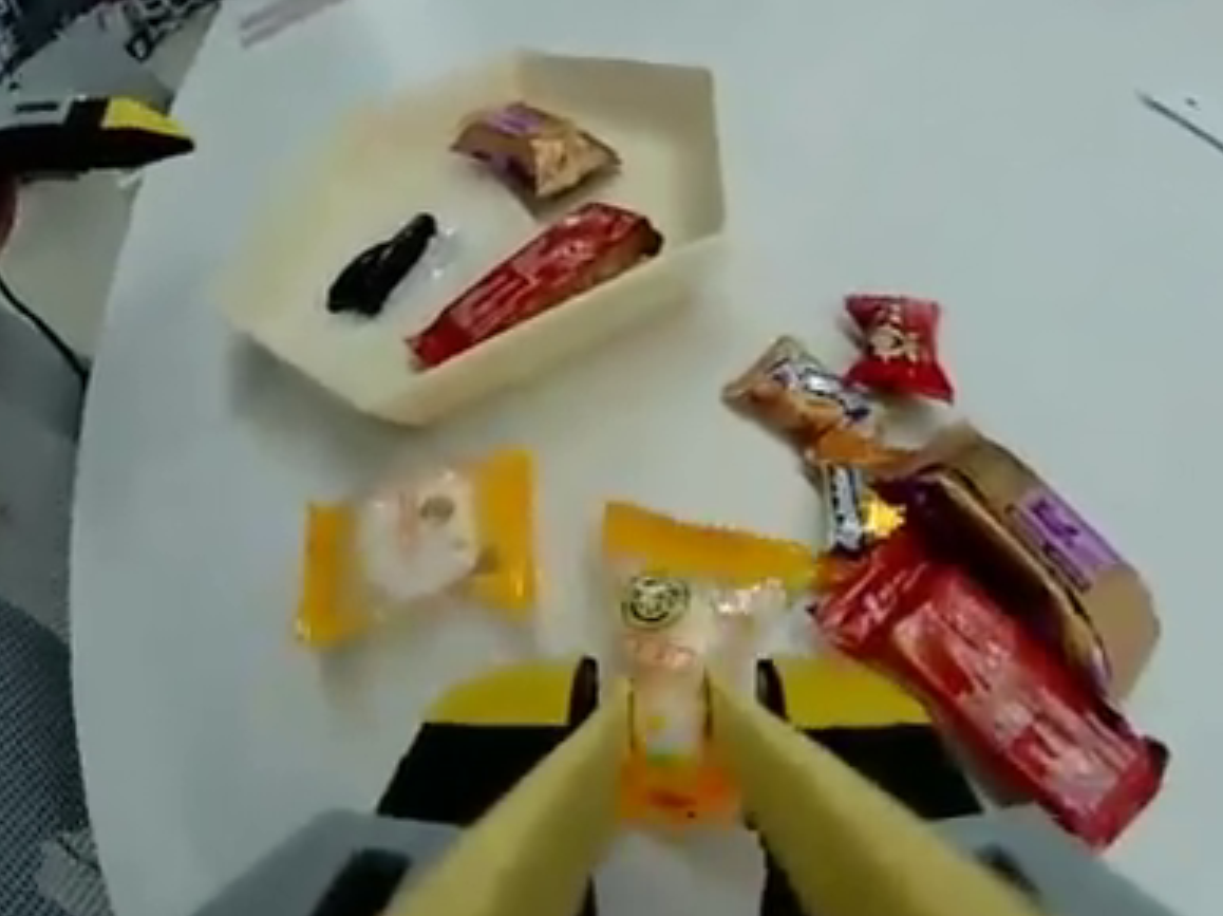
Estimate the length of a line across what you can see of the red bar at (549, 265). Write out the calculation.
Actual span ≈ 8.2 cm
Edges: (426, 328), (644, 218)
Span in pixels = √((644 − 426)² + (328 − 218)²) = 244 px
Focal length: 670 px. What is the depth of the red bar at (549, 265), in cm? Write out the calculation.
Distance = focal length × actual span / span in pixels = 670 × 8.2 / 244 = 22.5 cm
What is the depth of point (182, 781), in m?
0.125
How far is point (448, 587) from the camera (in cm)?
15.0
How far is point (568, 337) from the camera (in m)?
0.196
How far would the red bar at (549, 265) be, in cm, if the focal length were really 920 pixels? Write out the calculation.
Distance = focal length × actual span / span in pixels = 920 × 8.2 / 244 = 30.9 cm
